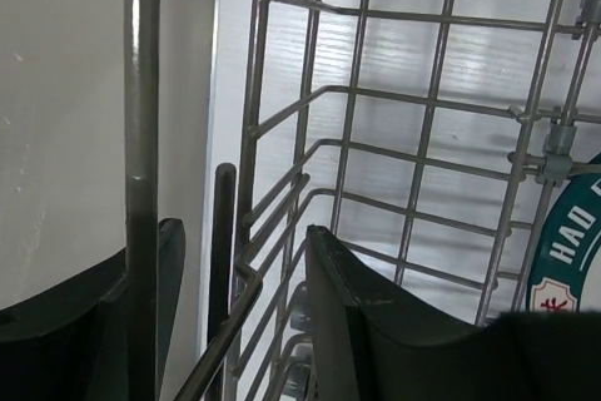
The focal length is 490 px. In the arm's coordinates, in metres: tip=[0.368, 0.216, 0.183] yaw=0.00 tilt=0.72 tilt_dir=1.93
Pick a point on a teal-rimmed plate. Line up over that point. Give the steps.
Teal-rimmed plate: at (599, 255)
Where the gripper would land: (330, 153)
Offset right in the image ≈ 0.139 m
Offset up in the image ≈ -0.039 m
Image right, in the arm's axes = (cos(yaw), sin(yaw)) = (cos(0.00), sin(0.00)) = (1.000, 0.000)
Image up, in the arm's axes = (-sin(yaw), cos(yaw)) = (0.000, 1.000)
Move = offset right × image right + offset up × image up = 0.139 × (1.000, 0.000) + (-0.039) × (0.000, 1.000) = (0.139, -0.039) m
Goal = tip + move = (0.368, 0.216) + (0.139, -0.039) = (0.507, 0.177) m
Length of the move = √(0.139² + (-0.039)²) = 0.144 m
Lined up before the move (within 0.02 m)? 0.144 ≥ 0.02, so no
